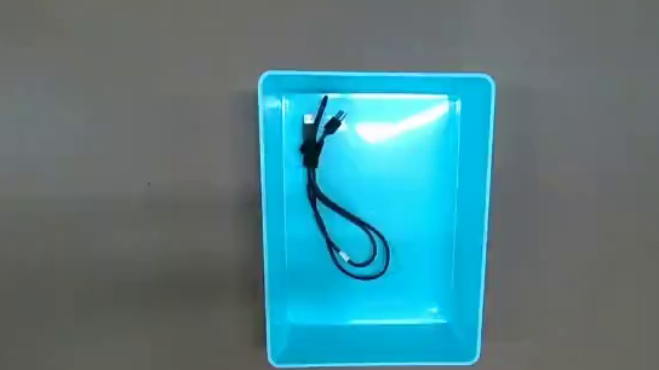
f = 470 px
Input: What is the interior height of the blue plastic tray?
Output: approx. 4in
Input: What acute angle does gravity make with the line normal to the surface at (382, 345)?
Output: approx. 85 deg
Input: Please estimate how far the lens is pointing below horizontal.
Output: approx. 85 deg
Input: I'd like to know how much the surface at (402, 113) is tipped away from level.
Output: approx. 0 deg
